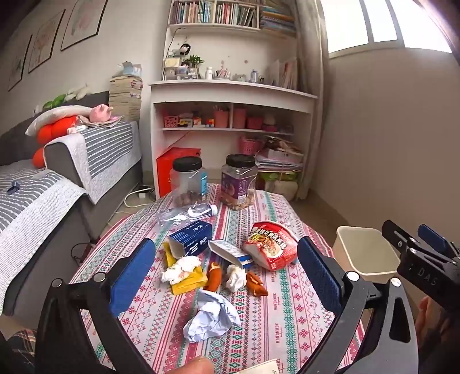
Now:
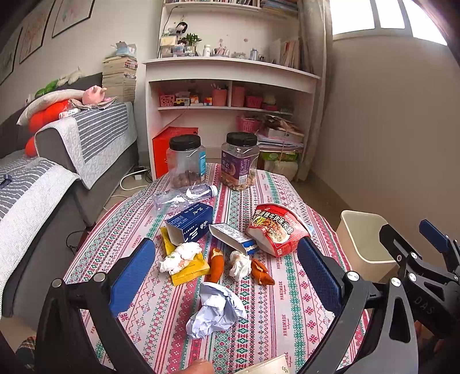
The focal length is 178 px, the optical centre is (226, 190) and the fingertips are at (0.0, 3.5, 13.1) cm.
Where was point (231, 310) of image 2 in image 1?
[225, 316]
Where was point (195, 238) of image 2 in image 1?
[195, 253]
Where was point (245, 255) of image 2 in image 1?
[241, 269]
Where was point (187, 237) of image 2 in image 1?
[187, 251]
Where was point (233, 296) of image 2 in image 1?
[228, 303]
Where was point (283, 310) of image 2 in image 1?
[276, 319]
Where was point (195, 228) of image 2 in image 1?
[195, 243]
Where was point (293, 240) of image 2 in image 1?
[286, 254]
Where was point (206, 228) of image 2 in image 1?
[205, 244]
